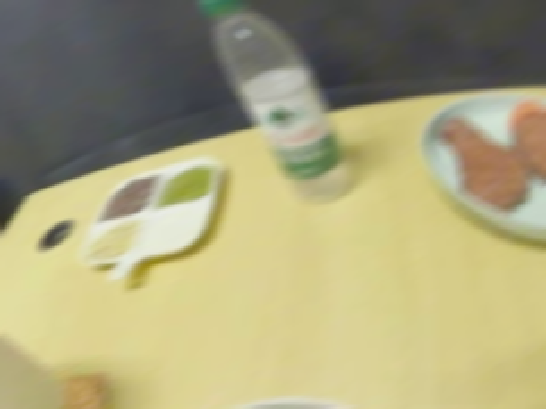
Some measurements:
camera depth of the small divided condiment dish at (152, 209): 501 mm
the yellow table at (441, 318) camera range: 303 mm
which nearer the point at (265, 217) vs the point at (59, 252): The point at (265, 217)
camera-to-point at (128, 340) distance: 372 mm
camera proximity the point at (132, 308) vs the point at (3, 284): The point at (132, 308)
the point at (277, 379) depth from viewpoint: 304 mm
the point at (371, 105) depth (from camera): 579 mm
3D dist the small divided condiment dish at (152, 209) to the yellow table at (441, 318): 329 mm
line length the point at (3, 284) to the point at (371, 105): 554 mm
